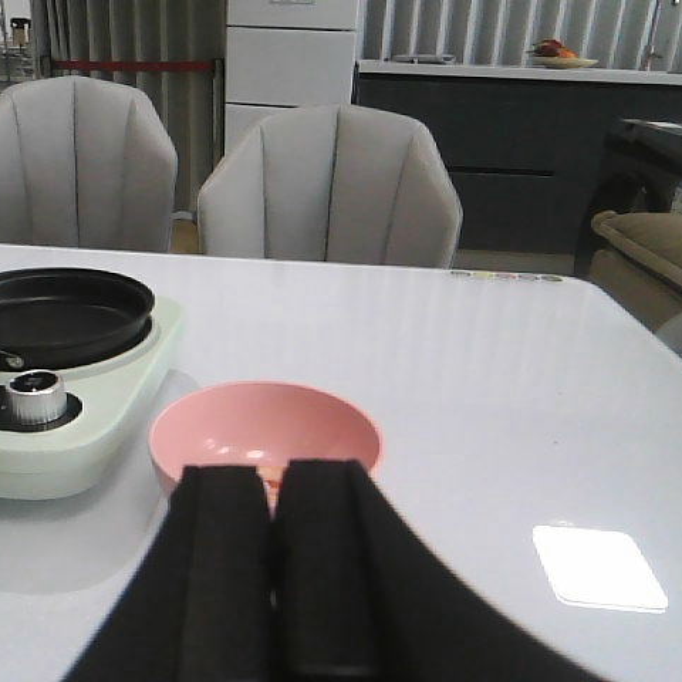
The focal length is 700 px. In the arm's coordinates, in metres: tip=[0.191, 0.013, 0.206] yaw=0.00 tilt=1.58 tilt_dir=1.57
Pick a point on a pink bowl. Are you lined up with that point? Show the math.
Pink bowl: at (264, 425)
Spot straight below the gripper: below the image
Error right in the image: about 0.000 m
Error up in the image: about 0.294 m
Image right, in the arm's axes = (cos(yaw), sin(yaw)) = (cos(0.00), sin(0.00)) = (1.000, 0.000)
Image up, in the arm's axes = (-sin(yaw), cos(yaw)) = (0.000, 1.000)
Move = error right * image right + error up * image up = 0.000 * (1.000, 0.000) + 0.294 * (0.000, 1.000) = (0.000, 0.294) m
Target = tip + move = (0.191, 0.013) + (0.000, 0.294) = (0.191, 0.307) m
Distance to move = sqrt(0.000^2 + 0.294^2) = 0.294 m
Lined up (within 0.02 m)? 0.294 >= 0.02, so no
